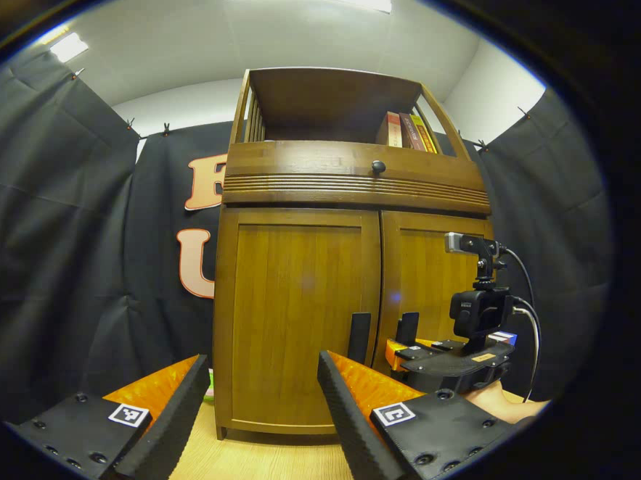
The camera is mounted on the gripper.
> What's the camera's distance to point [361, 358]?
32.6 centimeters.
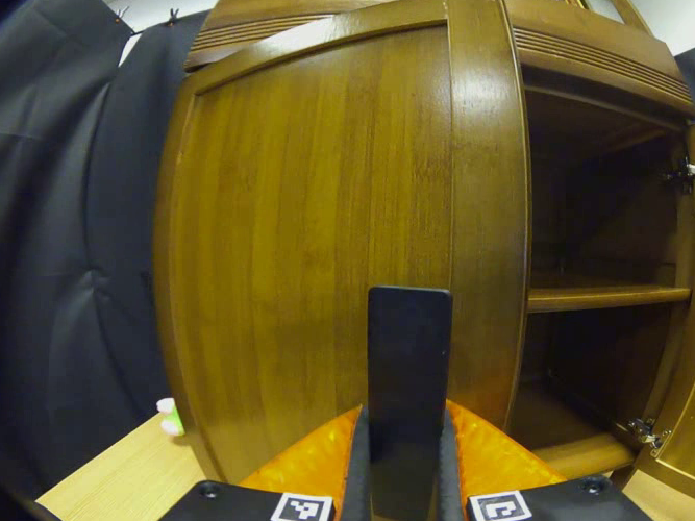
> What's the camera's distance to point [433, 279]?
15.1 centimeters.
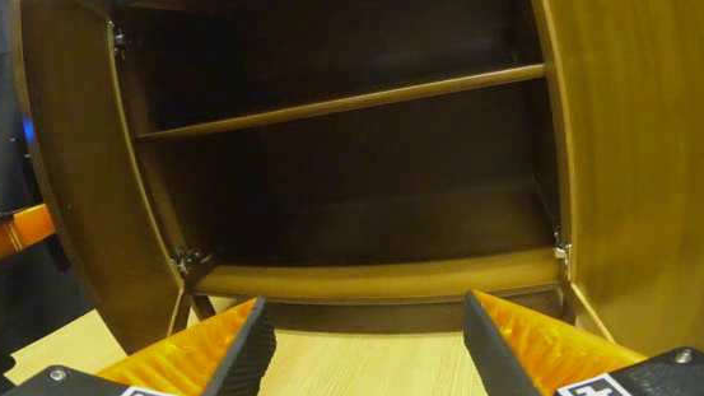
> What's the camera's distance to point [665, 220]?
18.0 centimeters.
